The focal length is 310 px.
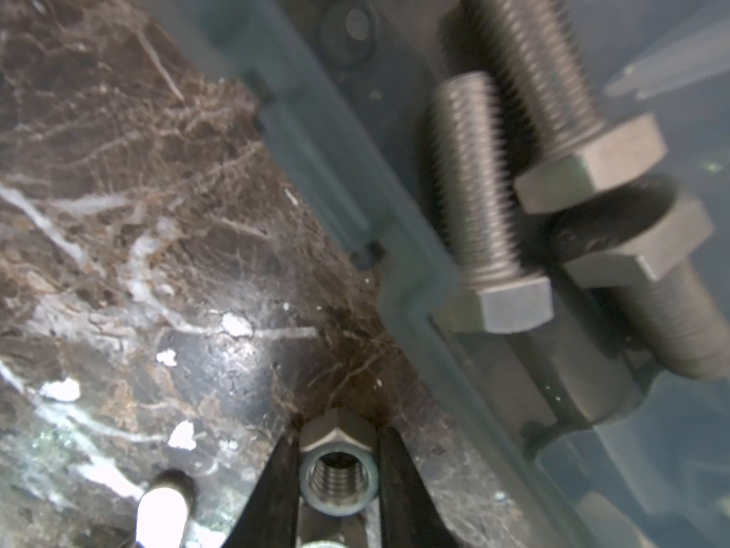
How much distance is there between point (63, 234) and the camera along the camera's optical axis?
79 mm

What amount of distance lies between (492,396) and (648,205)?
59 mm

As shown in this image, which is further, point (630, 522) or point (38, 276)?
point (630, 522)

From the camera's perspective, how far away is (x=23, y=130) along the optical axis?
0.073 meters

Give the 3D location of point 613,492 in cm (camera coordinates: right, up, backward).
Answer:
(7.8, -6.5, -10.5)

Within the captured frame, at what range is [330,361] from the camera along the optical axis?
0.092 m

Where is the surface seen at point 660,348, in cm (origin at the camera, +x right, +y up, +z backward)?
(7.4, -1.8, -8.4)

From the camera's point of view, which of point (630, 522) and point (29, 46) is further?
point (630, 522)

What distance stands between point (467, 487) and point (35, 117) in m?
0.161

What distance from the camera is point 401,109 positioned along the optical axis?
0.078m

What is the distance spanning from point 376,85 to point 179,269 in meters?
0.070

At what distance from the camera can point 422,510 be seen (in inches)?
2.59

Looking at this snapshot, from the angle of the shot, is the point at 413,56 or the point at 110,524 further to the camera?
the point at 110,524

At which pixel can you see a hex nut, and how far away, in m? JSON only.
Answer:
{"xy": [336, 467], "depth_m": 0.096}

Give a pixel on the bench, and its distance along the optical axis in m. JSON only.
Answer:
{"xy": [91, 238], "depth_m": 0.080}

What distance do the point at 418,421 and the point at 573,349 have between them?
0.049 meters

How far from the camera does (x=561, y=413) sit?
98 millimetres

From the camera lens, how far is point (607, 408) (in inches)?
3.84

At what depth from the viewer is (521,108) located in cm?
6.7
